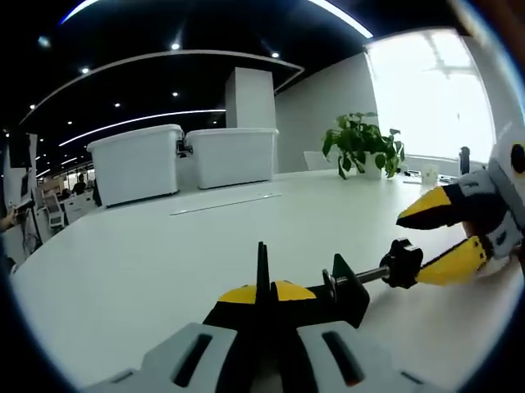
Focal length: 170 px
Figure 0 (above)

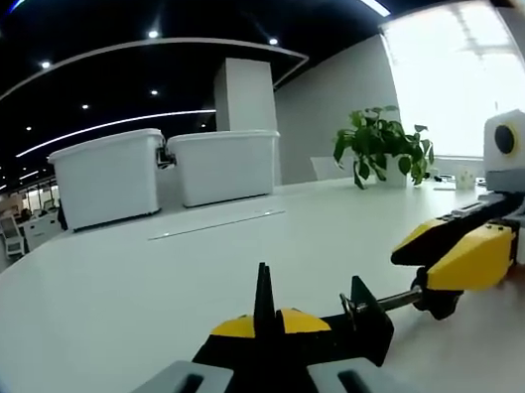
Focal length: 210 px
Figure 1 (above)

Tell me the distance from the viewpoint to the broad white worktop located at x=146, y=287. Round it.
It's roughly 0.18m from the lens.
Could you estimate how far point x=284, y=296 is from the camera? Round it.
I'd say 0.16m.
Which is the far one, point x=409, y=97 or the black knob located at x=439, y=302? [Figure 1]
Point x=409, y=97 lies farther out.
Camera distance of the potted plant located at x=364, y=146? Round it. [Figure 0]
I'd estimate 0.64m.
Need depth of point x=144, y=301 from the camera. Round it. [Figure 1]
Somewhere near 0.15m.
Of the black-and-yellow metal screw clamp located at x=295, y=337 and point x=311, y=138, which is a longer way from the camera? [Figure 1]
The more distant is point x=311, y=138.
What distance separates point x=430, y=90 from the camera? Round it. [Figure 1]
1.57m from the camera.
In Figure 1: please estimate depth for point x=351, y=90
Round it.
About 2.64m from the camera.
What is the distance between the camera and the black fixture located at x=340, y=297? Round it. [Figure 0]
It's roughly 0.08m from the lens.
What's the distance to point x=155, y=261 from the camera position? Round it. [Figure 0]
0.17m, roughly.
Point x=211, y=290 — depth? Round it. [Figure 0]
About 0.13m.
